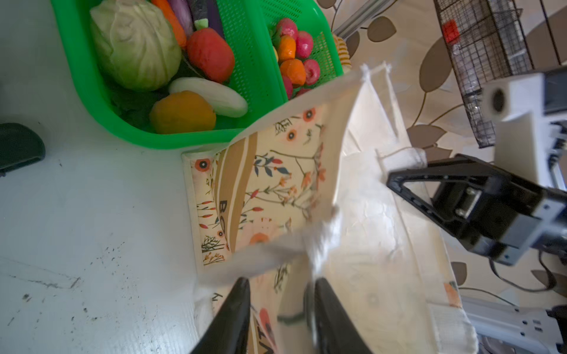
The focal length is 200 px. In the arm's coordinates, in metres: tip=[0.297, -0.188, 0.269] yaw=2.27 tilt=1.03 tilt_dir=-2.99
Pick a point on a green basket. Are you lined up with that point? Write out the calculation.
Green basket: at (249, 17)
Where the gripper would land if lowered straight down: (281, 290)
Error right in the image: about 0.043 m, after correcting for the viewing angle (in raw pixels, the point is left of the landing spot)
Error up in the image: about 0.388 m
Image right, in the arm's axes = (cos(yaw), sin(yaw)) = (cos(2.27), sin(2.27)) = (-0.644, 0.765)
Image up, in the arm's axes = (-sin(yaw), cos(yaw)) = (-0.765, -0.644)
Move = error right * image right + error up * image up = 0.043 * (-0.644, 0.765) + 0.388 * (-0.765, -0.644) = (-0.325, -0.217) m
Goal = tip + move = (0.297, -0.188) + (-0.325, -0.217) = (-0.028, -0.405) m
Distance to move = sqrt((-0.325)^2 + (-0.217)^2) = 0.391 m
Lined up (within 0.02 m)? 0.391 >= 0.02, so no
